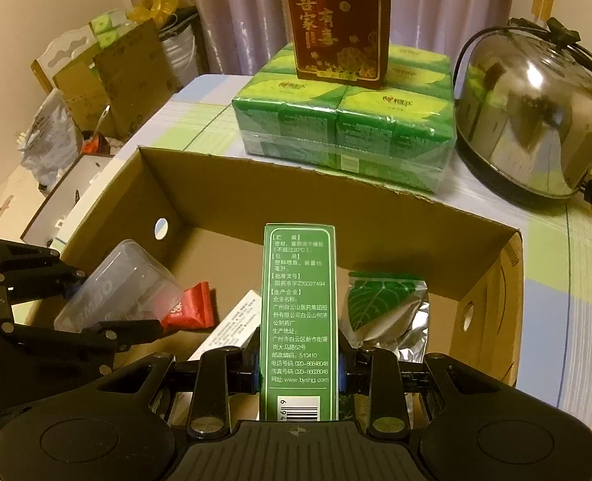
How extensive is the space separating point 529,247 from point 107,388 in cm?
41.6

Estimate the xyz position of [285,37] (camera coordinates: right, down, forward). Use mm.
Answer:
(-47, -906, 1165)

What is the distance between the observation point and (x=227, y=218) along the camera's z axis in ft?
1.023

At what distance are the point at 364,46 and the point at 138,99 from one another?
3.473 ft

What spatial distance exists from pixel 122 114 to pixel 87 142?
16.6 centimetres

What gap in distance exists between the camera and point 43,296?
0.482 ft

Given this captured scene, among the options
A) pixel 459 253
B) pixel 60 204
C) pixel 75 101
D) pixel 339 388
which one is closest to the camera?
pixel 339 388

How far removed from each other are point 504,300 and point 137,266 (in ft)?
0.748

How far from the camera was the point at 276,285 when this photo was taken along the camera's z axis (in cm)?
10.9

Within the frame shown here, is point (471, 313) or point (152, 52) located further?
point (152, 52)

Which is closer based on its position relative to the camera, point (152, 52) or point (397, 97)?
point (397, 97)

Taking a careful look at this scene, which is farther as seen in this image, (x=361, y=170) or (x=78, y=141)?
(x=78, y=141)

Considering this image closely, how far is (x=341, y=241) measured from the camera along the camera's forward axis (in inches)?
10.66

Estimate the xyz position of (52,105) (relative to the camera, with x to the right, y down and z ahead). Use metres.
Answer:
(-0.822, -0.474, 0.736)

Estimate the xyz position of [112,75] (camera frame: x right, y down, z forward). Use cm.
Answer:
(-63.9, -58.9, 83.5)

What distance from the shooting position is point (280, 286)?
10.9 centimetres

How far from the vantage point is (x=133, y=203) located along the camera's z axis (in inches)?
10.67

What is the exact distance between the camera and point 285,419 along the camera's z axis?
0.297 feet

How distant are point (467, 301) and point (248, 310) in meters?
0.196

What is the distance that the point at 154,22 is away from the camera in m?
0.937

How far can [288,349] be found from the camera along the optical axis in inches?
3.94

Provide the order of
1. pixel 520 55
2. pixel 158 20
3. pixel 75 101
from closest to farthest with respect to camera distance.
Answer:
1. pixel 520 55
2. pixel 75 101
3. pixel 158 20

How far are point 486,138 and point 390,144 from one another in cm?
14.7
